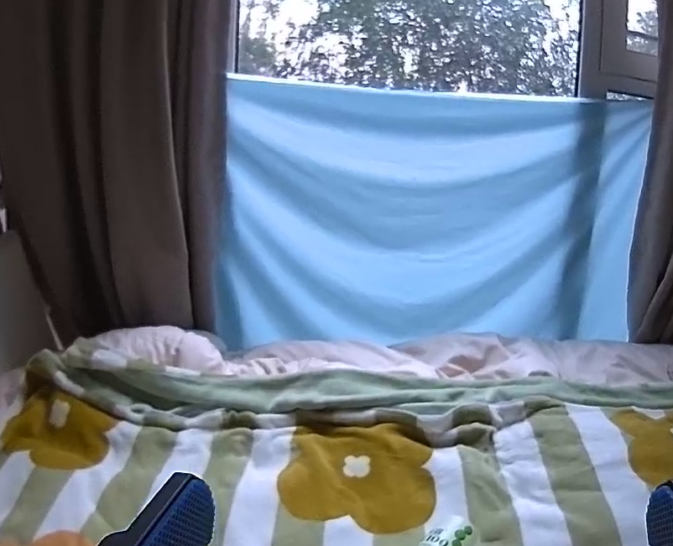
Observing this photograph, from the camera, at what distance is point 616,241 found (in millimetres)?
1197

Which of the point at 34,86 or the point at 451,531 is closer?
the point at 451,531

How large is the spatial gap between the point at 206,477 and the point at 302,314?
592 mm

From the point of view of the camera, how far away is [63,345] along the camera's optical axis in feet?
4.189

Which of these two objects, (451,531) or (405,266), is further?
(405,266)

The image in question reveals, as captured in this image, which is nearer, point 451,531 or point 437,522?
point 451,531

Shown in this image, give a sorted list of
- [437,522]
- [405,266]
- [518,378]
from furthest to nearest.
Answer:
[405,266], [518,378], [437,522]

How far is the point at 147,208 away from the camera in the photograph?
43.16 inches

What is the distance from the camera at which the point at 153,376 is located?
95.8 centimetres

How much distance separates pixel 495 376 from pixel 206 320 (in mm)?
716

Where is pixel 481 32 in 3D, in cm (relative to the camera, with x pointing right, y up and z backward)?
(31.3, 57.8, -109.1)

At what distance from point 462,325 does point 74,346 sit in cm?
95.4

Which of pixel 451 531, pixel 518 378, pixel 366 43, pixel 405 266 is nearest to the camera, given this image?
pixel 451 531

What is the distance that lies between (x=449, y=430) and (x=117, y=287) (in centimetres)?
83.7

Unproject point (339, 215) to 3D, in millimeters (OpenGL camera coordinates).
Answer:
(5, 140, -1246)

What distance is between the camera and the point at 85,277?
1241mm

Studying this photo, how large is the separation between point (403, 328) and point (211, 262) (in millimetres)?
516

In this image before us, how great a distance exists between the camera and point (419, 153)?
3.899 ft

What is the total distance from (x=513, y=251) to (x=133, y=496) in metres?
1.023

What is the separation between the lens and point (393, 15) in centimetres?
110.4

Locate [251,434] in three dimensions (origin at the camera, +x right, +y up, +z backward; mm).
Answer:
(-162, -287, -903)

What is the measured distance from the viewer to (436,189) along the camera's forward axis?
1212 millimetres

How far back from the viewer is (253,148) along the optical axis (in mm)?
1198
